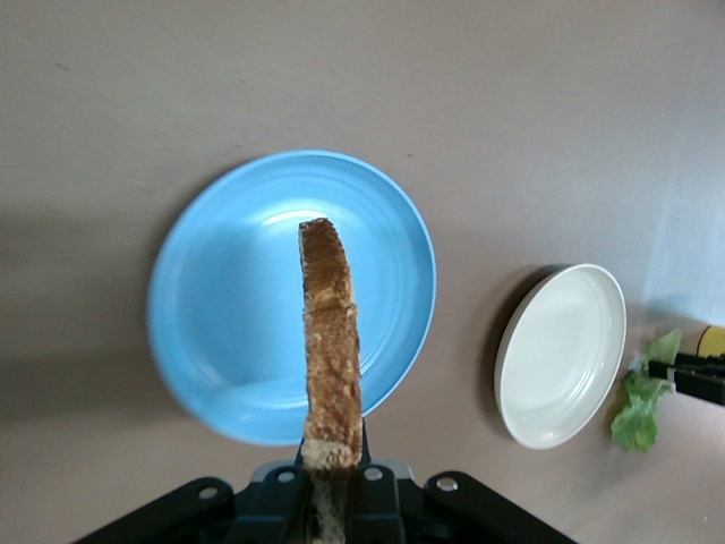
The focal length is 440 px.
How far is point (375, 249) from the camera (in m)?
0.33
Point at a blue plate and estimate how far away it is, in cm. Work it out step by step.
Position in the image: (224, 294)
Opposite edges: (153, 352), (428, 238)
Apparent span = √((428 − 153)² + (352 − 238)²) = 298 px
Physical span ≈ 20.0 cm
Depth = focal length × physical span ÷ apparent span = 440 × 20.0 ÷ 298 = 29.5 cm
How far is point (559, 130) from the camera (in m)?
0.41
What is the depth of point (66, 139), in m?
0.23
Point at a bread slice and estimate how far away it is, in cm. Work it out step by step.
Position in the image: (333, 425)
Opposite edges: (307, 381), (358, 380)
Apparent span = √((358 − 307)² + (381 − 380)²) = 51 px
Physical span ≈ 1.4 cm
Depth = focal length × physical span ÷ apparent span = 440 × 1.4 ÷ 51 = 12.1 cm
